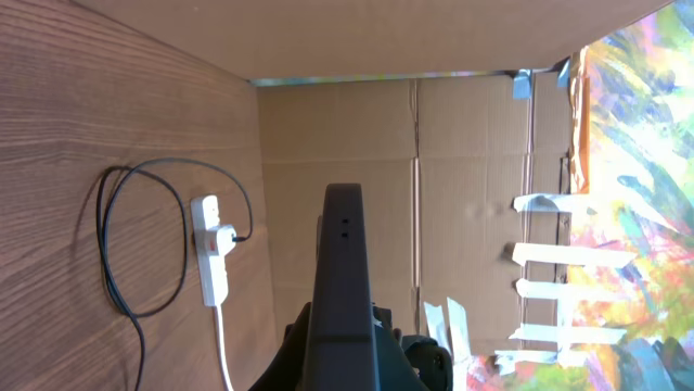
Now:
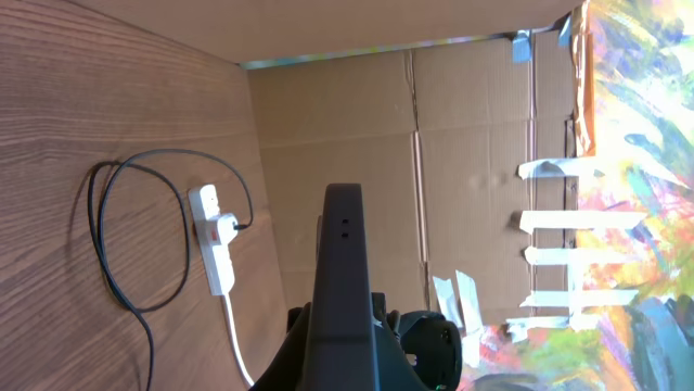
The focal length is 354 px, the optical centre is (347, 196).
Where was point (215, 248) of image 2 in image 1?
[212, 258]
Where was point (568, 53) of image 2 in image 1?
[566, 94]
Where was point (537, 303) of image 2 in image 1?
[526, 336]
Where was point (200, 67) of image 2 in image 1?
[212, 82]
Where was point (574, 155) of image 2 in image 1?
[568, 192]
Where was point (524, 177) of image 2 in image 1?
[519, 210]
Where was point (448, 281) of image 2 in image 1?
[439, 308]
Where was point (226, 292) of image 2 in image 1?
[218, 303]
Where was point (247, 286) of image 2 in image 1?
[240, 298]
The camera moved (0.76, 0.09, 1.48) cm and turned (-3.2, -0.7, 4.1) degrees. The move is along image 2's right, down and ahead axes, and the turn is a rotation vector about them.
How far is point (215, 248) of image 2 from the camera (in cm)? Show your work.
In image 1: (212, 258)
Lens distortion: small
Without the rotation = (212, 258) rotated by (3.2, 0.7, -4.1) degrees = (222, 247)
Parallax in x = 222 - 215 = 7 px, too small to triangulate
Depth ≈ 64.3 cm
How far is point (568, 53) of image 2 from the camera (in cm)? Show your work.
In image 1: (566, 94)
Lens distortion: small
Without the rotation = (566, 94) rotated by (3.2, 0.7, -4.1) degrees = (568, 55)
Parallax in y = 55 - 53 = 2 px, too small to triangulate
Depth ≈ 89.2 cm
